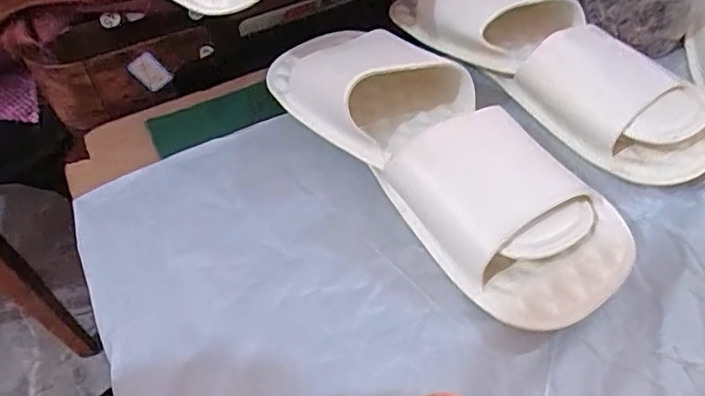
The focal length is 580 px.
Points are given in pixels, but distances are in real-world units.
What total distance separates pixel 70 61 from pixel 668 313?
0.443 meters

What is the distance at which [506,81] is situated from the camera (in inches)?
17.72

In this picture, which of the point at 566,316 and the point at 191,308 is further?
the point at 191,308

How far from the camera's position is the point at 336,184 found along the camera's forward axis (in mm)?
408

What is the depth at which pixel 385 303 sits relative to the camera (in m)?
0.348

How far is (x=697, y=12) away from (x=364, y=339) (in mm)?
421

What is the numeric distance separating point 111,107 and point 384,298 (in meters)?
0.290

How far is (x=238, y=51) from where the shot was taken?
1.620 feet

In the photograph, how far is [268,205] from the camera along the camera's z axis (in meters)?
0.400

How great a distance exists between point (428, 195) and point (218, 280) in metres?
0.141

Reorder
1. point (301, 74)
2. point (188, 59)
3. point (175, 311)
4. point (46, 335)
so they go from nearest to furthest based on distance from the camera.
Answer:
1. point (175, 311)
2. point (301, 74)
3. point (188, 59)
4. point (46, 335)

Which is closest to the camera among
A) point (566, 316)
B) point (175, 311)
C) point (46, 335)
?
point (566, 316)

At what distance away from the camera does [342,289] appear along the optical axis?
35.5cm

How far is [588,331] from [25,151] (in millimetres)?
708

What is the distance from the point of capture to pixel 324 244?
1.236 feet

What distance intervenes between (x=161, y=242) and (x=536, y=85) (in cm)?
28.4

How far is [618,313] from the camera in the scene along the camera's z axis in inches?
13.23

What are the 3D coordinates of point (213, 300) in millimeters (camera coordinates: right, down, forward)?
(-85, 62, 353)

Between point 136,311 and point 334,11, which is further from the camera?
point 334,11

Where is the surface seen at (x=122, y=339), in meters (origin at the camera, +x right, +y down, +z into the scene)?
(-0.133, 0.082, 0.337)

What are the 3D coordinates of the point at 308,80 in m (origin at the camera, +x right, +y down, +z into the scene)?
(-0.032, -0.086, 0.426)

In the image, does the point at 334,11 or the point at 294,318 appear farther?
the point at 334,11

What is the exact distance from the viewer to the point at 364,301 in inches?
13.72
